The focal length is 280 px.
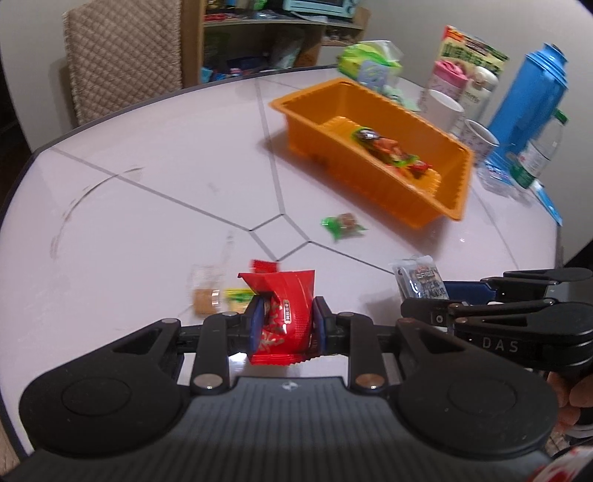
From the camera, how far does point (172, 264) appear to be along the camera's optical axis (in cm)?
25.1

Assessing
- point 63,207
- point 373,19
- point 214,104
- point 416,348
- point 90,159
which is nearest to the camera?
point 416,348

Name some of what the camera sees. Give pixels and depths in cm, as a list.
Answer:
- table (156, 208): 28.7 cm

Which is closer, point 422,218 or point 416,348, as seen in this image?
point 416,348

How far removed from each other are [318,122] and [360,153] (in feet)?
0.542

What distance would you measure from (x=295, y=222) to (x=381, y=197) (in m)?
0.116

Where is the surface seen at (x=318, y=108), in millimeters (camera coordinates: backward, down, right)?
(-411, -203, 47)

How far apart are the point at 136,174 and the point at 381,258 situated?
316 mm

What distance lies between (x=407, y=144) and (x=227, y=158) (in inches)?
11.86

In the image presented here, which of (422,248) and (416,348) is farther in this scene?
(422,248)

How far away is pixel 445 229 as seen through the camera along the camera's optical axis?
0.347 m

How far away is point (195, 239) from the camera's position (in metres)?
0.273

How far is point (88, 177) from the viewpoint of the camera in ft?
0.971

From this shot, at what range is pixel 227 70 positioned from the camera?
42.04 inches

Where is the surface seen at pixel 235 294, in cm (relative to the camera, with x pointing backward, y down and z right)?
(-23.3, 5.2, -4.7)

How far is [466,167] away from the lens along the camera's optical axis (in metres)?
0.338

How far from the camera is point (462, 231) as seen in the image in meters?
0.352

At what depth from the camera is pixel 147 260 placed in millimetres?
249
